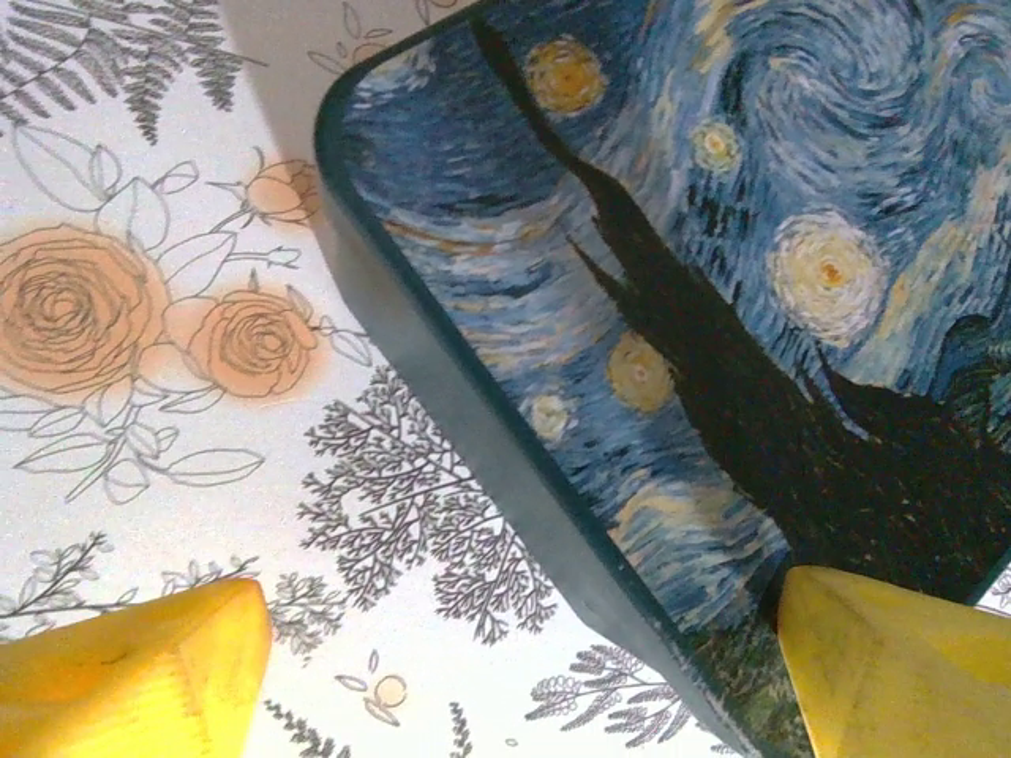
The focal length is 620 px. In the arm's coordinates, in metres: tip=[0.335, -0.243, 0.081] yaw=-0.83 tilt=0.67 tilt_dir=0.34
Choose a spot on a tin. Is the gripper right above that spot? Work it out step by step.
Tin: pixel (711, 316)
Where the gripper would land: (444, 555)
Offset right in the image ≈ 0.028 m
Offset up in the image ≈ 0.044 m
Image right, in the arm's axes = (cos(yaw), sin(yaw)) = (cos(-0.83), sin(-0.83)) = (0.675, -0.738)
Image up, in the arm's axes = (-sin(yaw), cos(yaw)) = (0.738, 0.675)
Move = offset right × image right + offset up × image up = 0.028 × (0.675, -0.738) + 0.044 × (0.738, 0.675) = (0.051, 0.009) m
New position = tip + move = (0.335, -0.243) + (0.051, 0.009) = (0.386, -0.234) m
Length of the move = √(0.051² + 0.009²) = 0.052 m
Lined up (within 0.02 m)? 0.052 ≥ 0.02, so no
